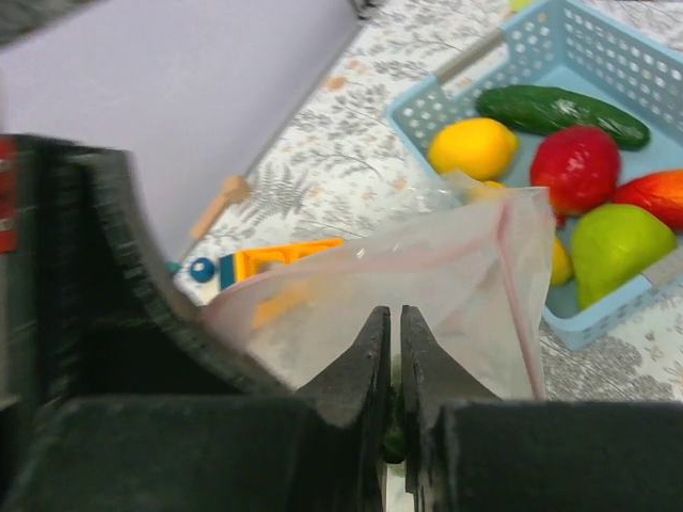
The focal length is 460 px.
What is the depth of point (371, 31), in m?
0.690
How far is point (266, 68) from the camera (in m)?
0.698
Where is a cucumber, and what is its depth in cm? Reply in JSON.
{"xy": [561, 110], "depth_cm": 43.0}
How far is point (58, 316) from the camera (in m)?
0.090
